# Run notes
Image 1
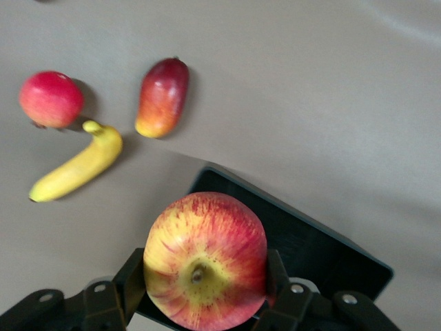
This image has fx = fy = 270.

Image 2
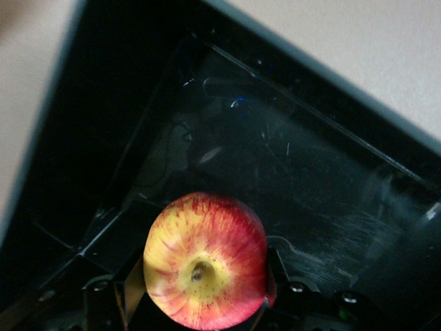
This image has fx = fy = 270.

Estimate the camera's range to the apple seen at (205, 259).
0.133 m from the camera.

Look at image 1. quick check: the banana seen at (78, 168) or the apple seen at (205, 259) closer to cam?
The nearer one is the apple.

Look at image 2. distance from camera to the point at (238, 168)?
Depth: 0.209 m.

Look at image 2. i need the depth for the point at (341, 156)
0.196 m.

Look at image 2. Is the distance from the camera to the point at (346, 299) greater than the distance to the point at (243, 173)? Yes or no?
No

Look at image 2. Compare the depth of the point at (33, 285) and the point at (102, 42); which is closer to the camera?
It looks like the point at (102, 42) is nearer.

